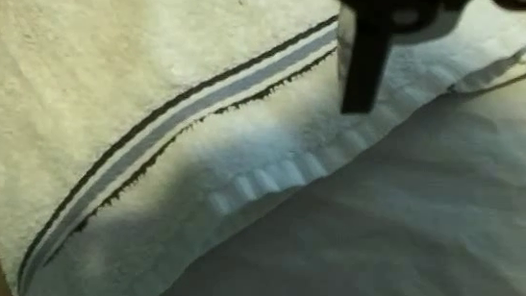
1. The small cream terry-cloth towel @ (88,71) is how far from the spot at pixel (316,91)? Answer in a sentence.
Taking depth into account, the spot at pixel (316,91) and the small cream terry-cloth towel @ (88,71) are 8.5 cm apart.
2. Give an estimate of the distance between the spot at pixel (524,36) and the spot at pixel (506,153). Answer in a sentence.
The vector from the spot at pixel (524,36) to the spot at pixel (506,153) has a length of 4.2 cm.
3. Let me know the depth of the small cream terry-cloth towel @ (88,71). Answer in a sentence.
Along the camera's viewing axis, the small cream terry-cloth towel @ (88,71) is 25.9 cm out.
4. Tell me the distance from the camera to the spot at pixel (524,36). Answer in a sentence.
Judging by eye, the spot at pixel (524,36) is 23.7 cm from the camera.
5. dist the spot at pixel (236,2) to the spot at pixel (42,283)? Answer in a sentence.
As the crow flies, the spot at pixel (236,2) to the spot at pixel (42,283) is 12.2 cm.
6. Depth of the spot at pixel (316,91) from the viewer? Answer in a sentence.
Judging by eye, the spot at pixel (316,91) is 23.7 cm from the camera.
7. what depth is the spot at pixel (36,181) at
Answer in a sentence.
Measured from the camera, the spot at pixel (36,181) is 26.0 cm away.
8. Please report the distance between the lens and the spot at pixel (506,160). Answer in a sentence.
In camera coordinates, the spot at pixel (506,160) has a depth of 22.5 cm.
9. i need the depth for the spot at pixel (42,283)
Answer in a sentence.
In camera coordinates, the spot at pixel (42,283) has a depth of 25.0 cm.
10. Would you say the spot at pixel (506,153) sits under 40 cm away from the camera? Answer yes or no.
yes
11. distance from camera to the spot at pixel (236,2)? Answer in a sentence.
In this image, the depth of the spot at pixel (236,2) is roughly 25.6 cm.
